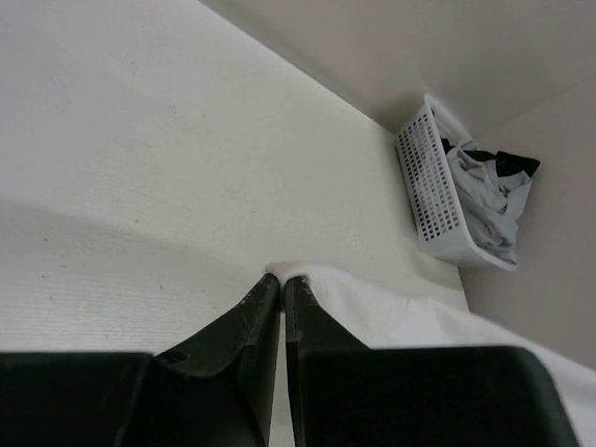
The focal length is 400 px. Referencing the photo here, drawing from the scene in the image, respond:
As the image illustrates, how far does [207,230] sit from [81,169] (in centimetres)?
13.0

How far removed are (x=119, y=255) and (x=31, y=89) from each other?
16.0 cm

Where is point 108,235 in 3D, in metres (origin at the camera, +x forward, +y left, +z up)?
(0.341, 0.162, -0.010)

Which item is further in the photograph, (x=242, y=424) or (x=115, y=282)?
(x=115, y=282)

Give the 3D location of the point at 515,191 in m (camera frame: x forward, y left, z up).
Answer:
(0.820, -0.442, 0.064)

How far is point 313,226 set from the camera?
55.3cm

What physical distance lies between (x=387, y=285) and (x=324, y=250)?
0.15m

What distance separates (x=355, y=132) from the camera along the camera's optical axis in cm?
75.5

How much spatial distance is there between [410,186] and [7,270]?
0.69 metres

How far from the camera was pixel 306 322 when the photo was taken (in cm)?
9.6

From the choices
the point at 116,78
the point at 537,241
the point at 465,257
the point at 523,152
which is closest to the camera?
the point at 116,78

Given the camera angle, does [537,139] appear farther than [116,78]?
Yes

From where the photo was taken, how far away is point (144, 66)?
44.4 centimetres

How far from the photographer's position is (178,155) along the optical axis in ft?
1.42

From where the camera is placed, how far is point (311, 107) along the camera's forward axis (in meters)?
0.67

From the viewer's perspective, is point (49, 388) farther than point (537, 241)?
No

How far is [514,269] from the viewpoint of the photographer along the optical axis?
2.631 ft

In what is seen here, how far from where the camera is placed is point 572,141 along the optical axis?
2.686 ft

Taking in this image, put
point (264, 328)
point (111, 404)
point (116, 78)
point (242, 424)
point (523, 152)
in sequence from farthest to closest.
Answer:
point (523, 152), point (116, 78), point (264, 328), point (242, 424), point (111, 404)

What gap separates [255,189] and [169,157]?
11.4cm

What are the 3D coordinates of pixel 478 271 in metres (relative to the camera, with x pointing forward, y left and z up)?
(0.891, -0.400, -0.107)

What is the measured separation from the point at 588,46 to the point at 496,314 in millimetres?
537

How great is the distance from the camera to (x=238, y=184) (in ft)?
1.57
